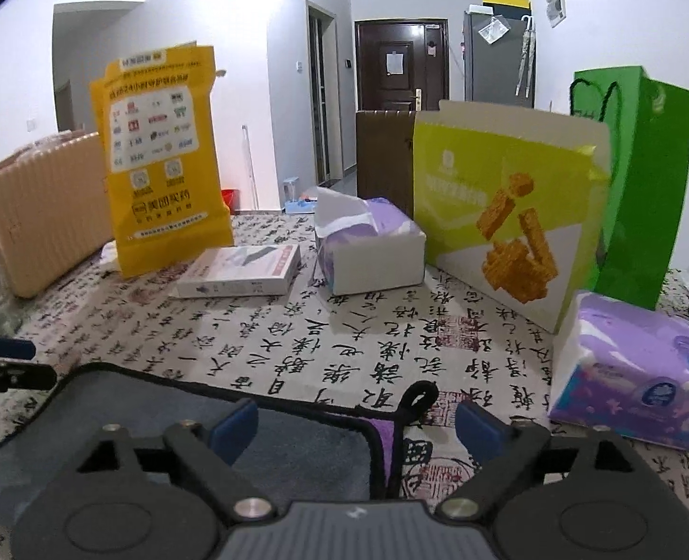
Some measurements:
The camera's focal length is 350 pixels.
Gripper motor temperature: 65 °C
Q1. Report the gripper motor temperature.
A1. 65 °C

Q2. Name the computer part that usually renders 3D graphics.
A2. The GPU (graphics card)

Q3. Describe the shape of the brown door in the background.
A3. The door is an upright rectangle.

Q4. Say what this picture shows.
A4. A gripper is over a table covered in a cloth printed with Chinese characters, with a dark grey cloth, packs, a flat box and colourful bags on it, and a room with a door behind.

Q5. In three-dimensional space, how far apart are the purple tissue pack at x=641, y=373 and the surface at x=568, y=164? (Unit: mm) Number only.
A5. 167

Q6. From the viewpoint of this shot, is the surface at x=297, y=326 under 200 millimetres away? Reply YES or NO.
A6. NO

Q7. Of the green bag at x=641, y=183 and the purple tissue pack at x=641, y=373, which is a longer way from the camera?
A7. green bag

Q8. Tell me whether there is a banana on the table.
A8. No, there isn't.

